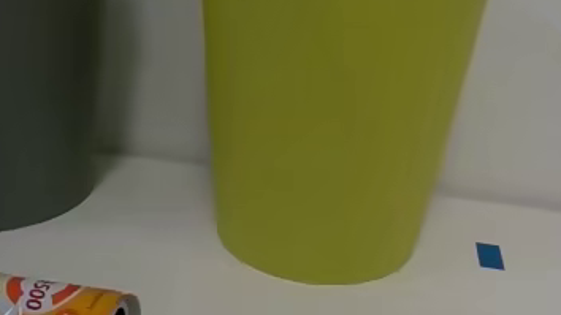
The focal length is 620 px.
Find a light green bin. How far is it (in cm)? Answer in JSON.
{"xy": [333, 97], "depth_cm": 36.9}
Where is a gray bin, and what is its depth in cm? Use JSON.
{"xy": [21, 8], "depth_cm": 39.1}
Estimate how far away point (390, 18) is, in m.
0.346
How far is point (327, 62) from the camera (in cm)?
35.9
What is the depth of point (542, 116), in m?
0.555
